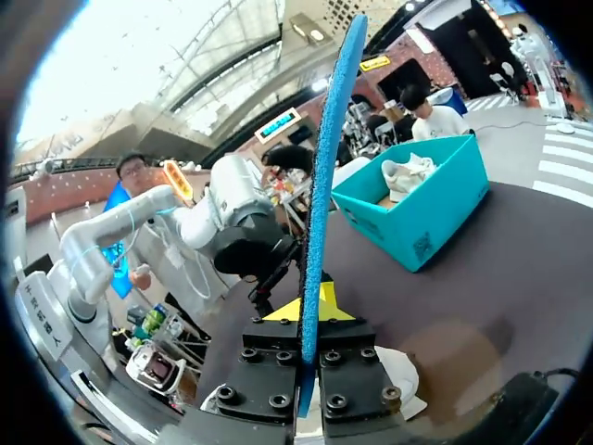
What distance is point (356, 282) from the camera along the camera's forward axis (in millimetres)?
415

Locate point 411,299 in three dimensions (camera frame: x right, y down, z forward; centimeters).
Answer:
(17.2, 12.1, 28.2)

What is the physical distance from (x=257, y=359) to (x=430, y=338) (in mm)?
258

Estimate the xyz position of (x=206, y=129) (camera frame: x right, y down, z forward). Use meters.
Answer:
(-3.724, -3.553, 5.656)

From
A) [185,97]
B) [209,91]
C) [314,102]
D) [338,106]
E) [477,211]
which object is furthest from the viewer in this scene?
[314,102]

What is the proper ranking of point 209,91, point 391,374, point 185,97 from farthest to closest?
1. point 209,91
2. point 185,97
3. point 391,374

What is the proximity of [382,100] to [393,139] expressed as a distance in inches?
120.86

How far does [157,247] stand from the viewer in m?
0.736

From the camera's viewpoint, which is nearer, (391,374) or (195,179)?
(391,374)

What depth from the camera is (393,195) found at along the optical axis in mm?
558

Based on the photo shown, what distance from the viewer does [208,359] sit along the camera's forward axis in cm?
46.3

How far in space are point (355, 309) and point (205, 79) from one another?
22.167 feet

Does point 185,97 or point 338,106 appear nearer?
point 338,106

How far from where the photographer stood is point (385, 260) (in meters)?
0.408

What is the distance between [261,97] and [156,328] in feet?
23.162

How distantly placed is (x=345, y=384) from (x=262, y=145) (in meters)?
7.415

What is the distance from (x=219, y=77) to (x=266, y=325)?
6.888 metres

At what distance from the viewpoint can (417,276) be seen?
31.3cm

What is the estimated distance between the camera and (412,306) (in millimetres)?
271

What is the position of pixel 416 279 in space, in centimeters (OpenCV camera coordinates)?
(19.4, 9.3, 30.9)

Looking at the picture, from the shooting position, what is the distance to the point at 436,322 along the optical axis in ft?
0.710

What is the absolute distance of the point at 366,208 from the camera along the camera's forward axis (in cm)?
35.9

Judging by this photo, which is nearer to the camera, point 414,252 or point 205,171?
point 414,252
